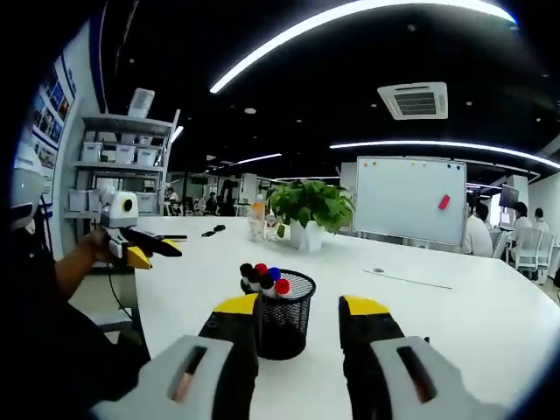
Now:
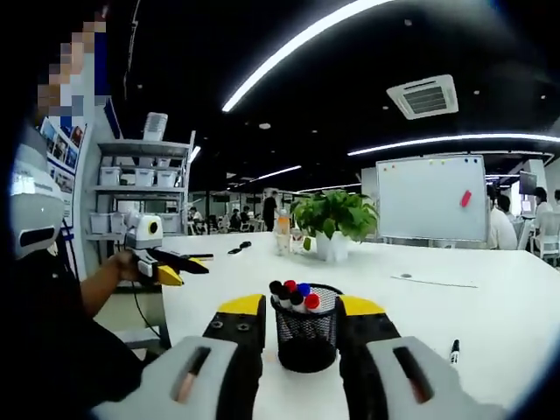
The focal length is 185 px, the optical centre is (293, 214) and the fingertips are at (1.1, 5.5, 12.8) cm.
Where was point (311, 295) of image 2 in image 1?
[282, 280]
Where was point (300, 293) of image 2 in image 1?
[270, 277]
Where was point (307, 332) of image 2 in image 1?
[277, 318]
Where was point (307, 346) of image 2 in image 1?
[277, 332]
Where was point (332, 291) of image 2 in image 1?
[304, 279]
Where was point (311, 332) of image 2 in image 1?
[280, 318]
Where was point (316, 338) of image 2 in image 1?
[285, 324]
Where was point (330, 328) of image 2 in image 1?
[300, 315]
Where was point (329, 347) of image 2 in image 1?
[298, 334]
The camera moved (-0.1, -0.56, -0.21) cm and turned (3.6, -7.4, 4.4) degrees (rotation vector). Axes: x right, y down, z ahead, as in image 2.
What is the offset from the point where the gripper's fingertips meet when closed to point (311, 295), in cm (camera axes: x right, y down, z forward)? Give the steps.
In image 1: (282, 280)
Lens distortion: small
Corrected for the turn = (282, 280) rotated by (-3.6, 7.4, -4.4) degrees = (312, 293)
Parallax in y = 293 − 295 = -2 px, too small to triangulate
Estimated depth ≈ 16.6 cm
Right of the camera ≈ 1.8 cm
Down from the camera ≈ 7.8 cm
From the fingertips = (right, down, depth) − fingertips = (1.8, 7.8, 16.6) − (1.1, 5.5, 12.8) = (0.7, 2.3, 3.8) cm
Between the fingers? no
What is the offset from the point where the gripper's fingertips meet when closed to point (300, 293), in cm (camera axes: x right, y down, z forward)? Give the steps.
In image 1: (270, 277)
Lens distortion: small
Corrected for the turn = (270, 277) rotated by (-3.6, 7.4, -4.4) degrees = (299, 291)
Parallax in y = 291 − 293 = -2 px, too small to triangulate
Estimated depth ≈ 16.8 cm
Right of the camera ≈ 0.6 cm
Down from the camera ≈ 7.7 cm
From the fingertips = (right, down, depth) − fingertips = (0.6, 7.7, 16.8) − (1.1, 5.5, 12.8) = (-0.5, 2.2, 4.0) cm
Between the fingers? no
